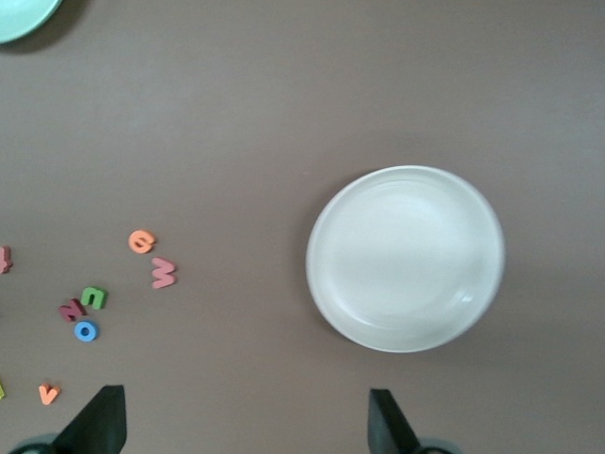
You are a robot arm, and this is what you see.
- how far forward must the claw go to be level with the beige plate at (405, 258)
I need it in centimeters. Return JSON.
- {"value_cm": 28.5}
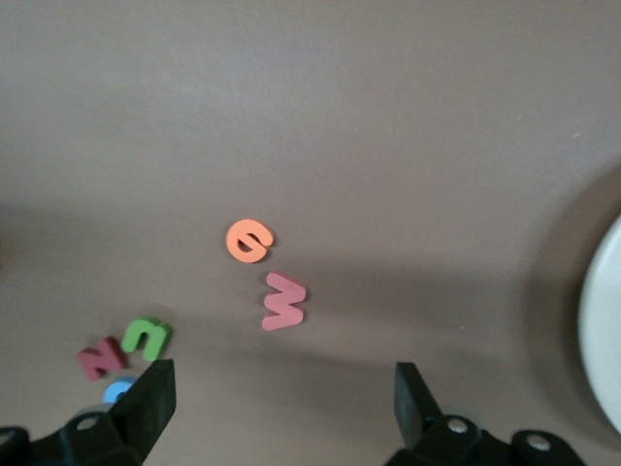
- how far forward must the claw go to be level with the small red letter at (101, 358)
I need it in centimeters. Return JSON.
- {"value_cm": 7.0}
